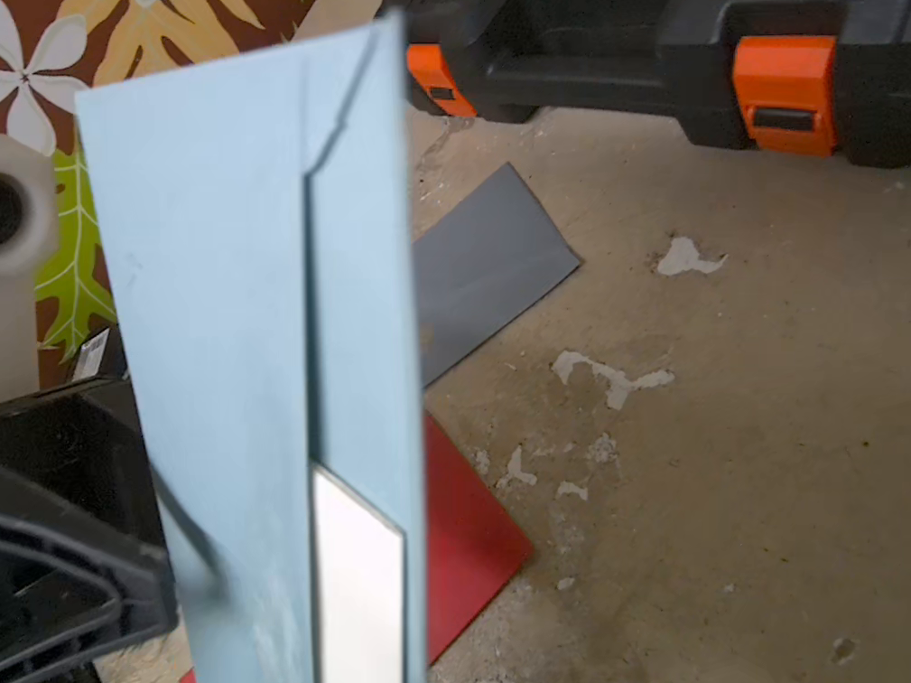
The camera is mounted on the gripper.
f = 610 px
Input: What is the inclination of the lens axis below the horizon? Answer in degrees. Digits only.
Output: 45
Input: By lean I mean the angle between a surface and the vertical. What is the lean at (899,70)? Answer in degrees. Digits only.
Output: 8
